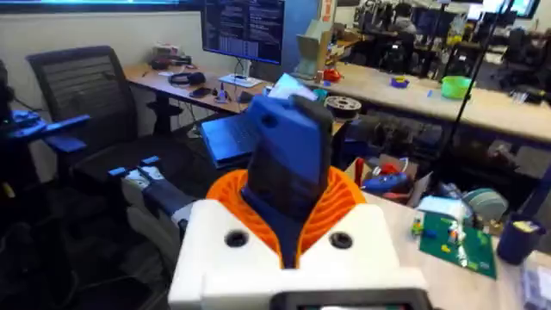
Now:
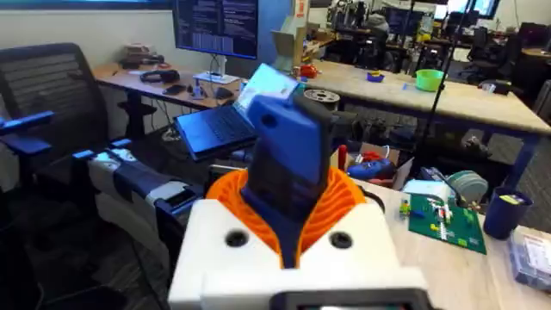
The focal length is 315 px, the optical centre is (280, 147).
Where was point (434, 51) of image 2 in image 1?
[462, 57]
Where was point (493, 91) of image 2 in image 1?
[524, 100]
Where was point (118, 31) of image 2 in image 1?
[149, 33]
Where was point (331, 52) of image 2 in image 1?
[357, 52]
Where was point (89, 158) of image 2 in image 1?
[122, 175]
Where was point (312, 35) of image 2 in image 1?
[337, 36]
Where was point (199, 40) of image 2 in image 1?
[225, 43]
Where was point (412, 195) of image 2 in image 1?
[426, 213]
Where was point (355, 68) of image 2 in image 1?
[380, 72]
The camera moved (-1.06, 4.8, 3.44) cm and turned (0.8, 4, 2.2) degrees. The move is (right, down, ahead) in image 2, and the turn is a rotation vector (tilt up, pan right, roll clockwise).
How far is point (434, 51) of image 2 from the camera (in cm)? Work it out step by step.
Same point in image 1: (462, 57)
Lens distortion: small
Corrected for the turn = (462, 57) rotated by (-0.8, -4, -2.2) degrees = (430, 59)
Disparity in y = 59 - 51 = 8 px, too small to triangulate
Estimated depth ≈ 250.0 cm
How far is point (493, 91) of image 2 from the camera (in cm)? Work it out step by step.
Same point in image 1: (524, 100)
Lens distortion: small
Corrected for the turn = (524, 100) rotated by (-0.8, -4, -2.2) degrees = (488, 98)
Disparity in y = 98 - 91 = 7 px, too small to triangulate
Estimated depth ≈ 232.9 cm
